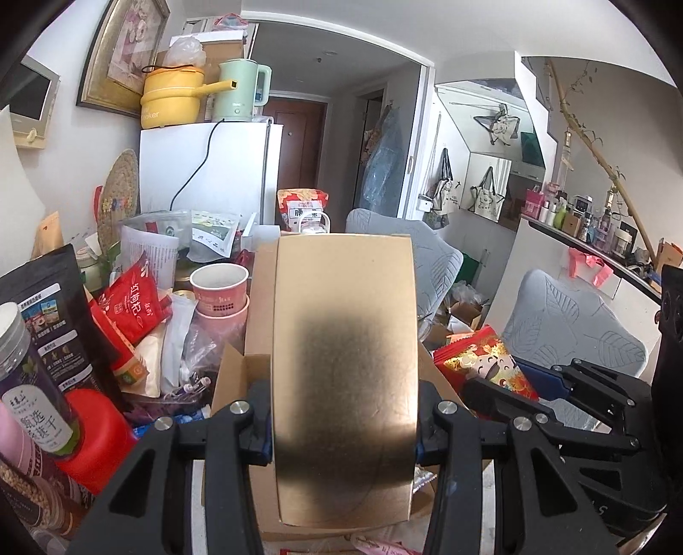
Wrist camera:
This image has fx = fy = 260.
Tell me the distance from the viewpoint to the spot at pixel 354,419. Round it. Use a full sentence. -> Looking through the camera, the spot at pixel 354,419 is about 7 centimetres away.
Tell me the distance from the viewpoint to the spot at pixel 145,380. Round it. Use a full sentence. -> Looking through the camera, the spot at pixel 145,380 is about 27 centimetres away.
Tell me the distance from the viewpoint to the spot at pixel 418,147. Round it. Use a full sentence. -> Looking through the camera, the spot at pixel 418,147 is about 163 centimetres away.
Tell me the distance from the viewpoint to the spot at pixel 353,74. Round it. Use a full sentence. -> Looking through the camera, the spot at pixel 353,74 is about 197 centimetres away.
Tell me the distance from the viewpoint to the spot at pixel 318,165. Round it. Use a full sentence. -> Looking through the camera, the spot at pixel 318,165 is about 355 centimetres away.
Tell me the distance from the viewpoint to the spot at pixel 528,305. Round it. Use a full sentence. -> Looking through the camera, the spot at pixel 528,305 is about 55 centimetres away.
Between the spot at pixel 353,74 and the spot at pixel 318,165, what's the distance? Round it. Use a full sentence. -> The estimated distance from the spot at pixel 318,165 to the spot at pixel 353,74 is 167 centimetres.
